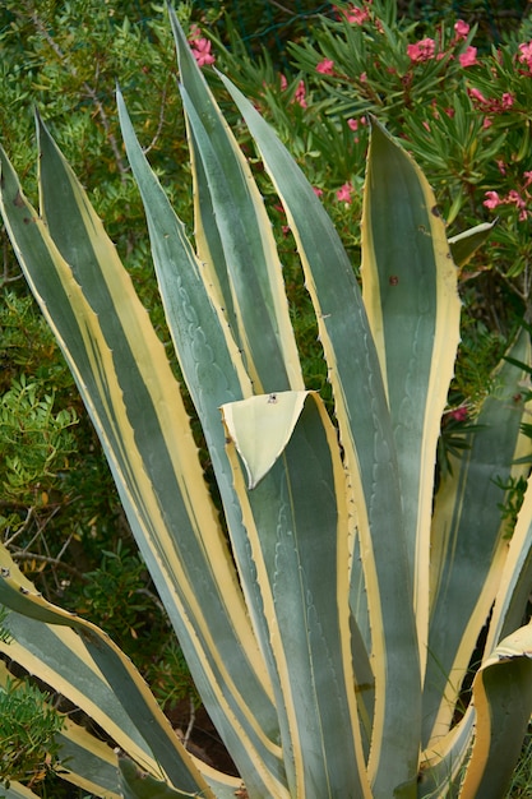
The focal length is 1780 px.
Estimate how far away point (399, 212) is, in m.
2.97
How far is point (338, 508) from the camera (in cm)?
254.1
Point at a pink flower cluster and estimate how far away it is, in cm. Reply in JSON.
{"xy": [430, 47], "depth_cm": 352.3}
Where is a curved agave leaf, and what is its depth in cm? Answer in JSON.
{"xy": [359, 458], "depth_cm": 272.4}
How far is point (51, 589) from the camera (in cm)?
355.1
